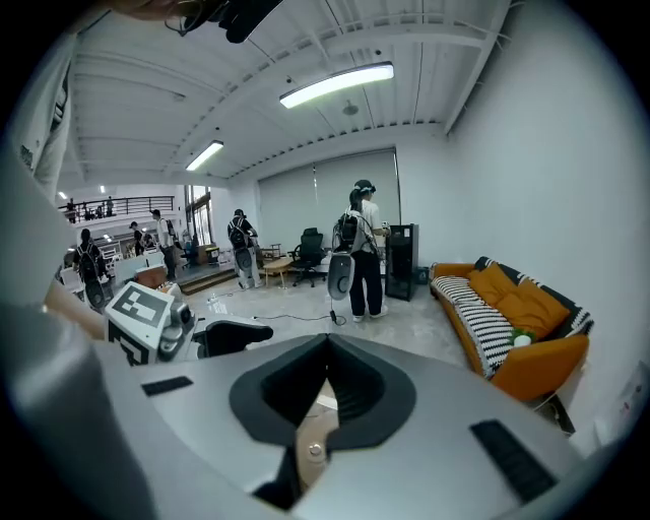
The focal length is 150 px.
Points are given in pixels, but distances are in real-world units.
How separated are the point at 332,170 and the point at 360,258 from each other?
101.86 inches

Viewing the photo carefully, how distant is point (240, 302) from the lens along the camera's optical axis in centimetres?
243.7

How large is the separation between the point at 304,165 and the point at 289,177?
50.7 cm

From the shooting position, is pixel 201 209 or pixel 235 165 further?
pixel 201 209

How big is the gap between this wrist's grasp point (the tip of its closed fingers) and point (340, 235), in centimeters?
141.4

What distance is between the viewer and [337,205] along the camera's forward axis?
10.797 feet

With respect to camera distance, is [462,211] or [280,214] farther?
[280,214]

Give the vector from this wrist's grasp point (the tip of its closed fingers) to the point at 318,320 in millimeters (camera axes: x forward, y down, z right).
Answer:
(1727, 697, -98)

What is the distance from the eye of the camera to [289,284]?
3183 mm

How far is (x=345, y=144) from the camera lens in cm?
271.9

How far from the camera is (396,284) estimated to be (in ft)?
7.079

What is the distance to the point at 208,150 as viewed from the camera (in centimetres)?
186.1

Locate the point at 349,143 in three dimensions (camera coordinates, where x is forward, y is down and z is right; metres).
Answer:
(2.683, -2.381, 0.470)

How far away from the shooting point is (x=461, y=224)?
2.236m

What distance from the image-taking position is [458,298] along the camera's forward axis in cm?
121.2

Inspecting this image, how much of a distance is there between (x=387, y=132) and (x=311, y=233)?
2633 millimetres

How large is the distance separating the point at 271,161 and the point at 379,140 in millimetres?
2608

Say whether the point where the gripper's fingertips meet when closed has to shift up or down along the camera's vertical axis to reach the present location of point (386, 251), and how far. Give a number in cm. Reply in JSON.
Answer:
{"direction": "up", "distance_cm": 18.1}

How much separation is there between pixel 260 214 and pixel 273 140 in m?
2.074

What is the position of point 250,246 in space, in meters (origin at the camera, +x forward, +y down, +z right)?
(2.947, -0.284, -1.565)

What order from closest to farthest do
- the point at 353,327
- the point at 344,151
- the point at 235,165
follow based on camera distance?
the point at 353,327 → the point at 344,151 → the point at 235,165

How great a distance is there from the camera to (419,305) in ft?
6.230

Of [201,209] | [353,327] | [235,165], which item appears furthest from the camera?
[201,209]

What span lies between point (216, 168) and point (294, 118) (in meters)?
2.598

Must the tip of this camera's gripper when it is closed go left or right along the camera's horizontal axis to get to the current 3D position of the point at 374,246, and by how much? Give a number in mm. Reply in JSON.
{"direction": "right", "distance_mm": 472}

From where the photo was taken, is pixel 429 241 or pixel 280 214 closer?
pixel 429 241

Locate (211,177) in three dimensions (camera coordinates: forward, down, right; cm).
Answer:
(357.5, -244.4, -338.7)
